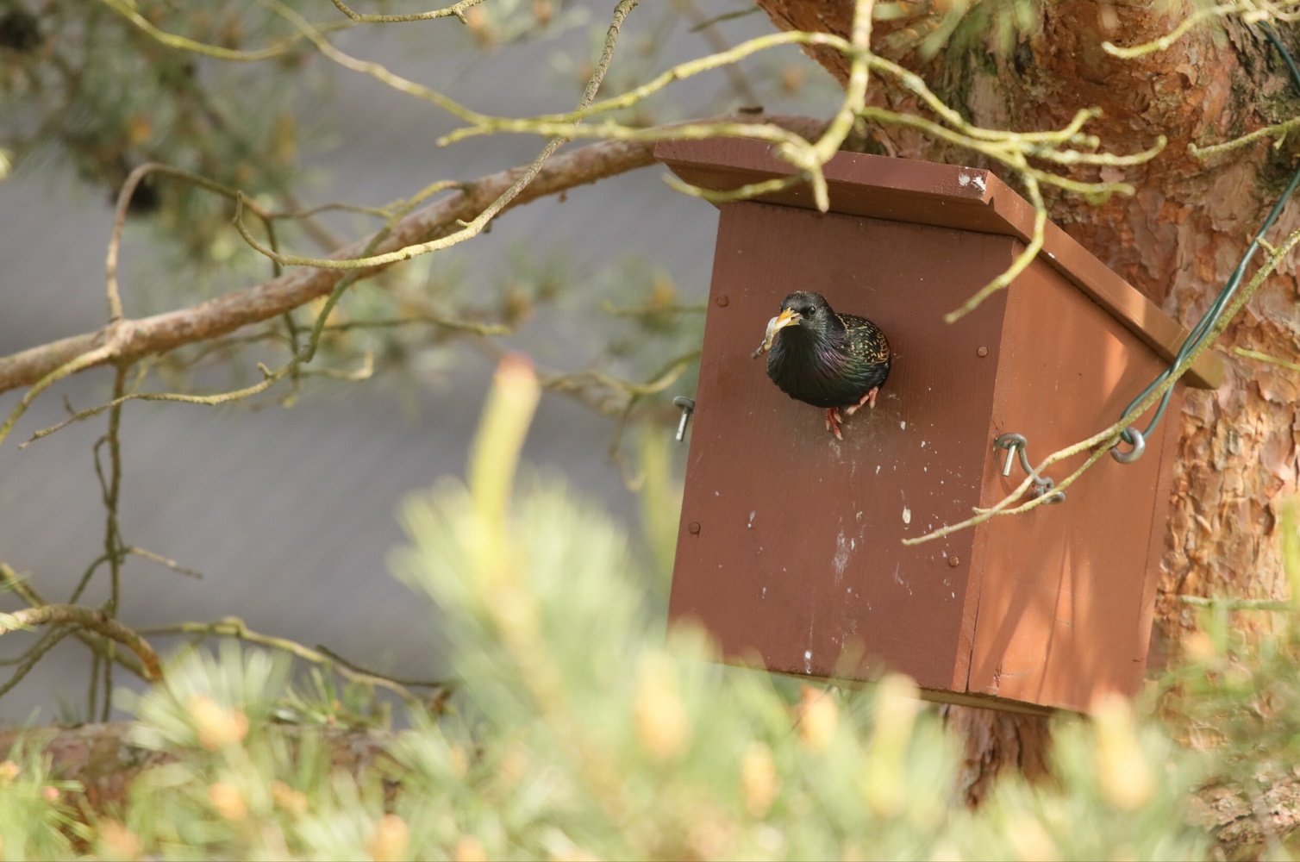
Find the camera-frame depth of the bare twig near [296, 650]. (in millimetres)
1617 mm.
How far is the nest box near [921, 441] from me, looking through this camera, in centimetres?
127.7 cm.
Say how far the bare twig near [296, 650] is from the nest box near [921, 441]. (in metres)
0.545 m.
